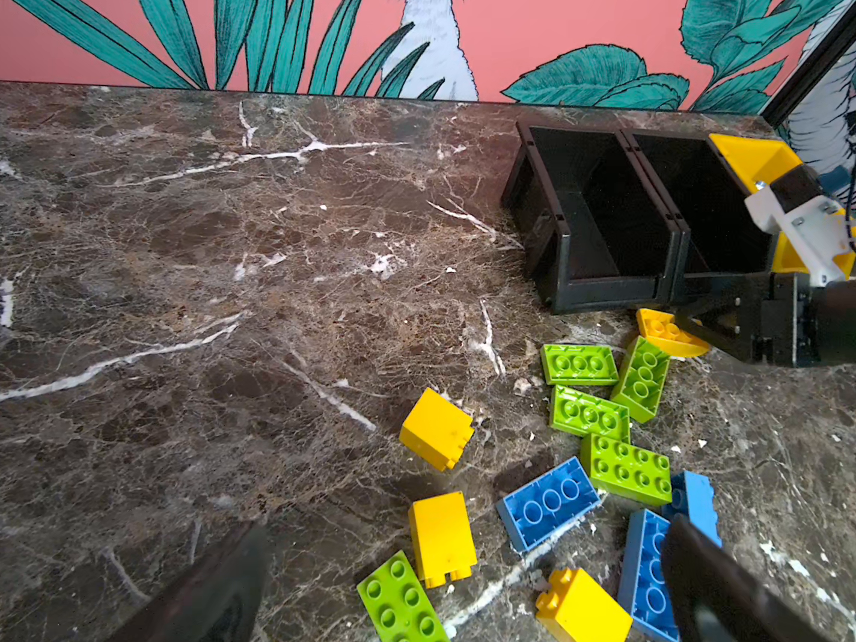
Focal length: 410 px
- Would a block dropped immediately to the image-left of the green lego at pixel (397, 603) crowd the space between the green lego at pixel (397, 603) and the yellow studded plastic brick at pixel (581, 614)?
= no
- Suppose a fan blew on the yellow studded plastic brick at pixel (581, 614) from the side that faces the centre of the picture. Which way would it get pushed, right or left?
= right
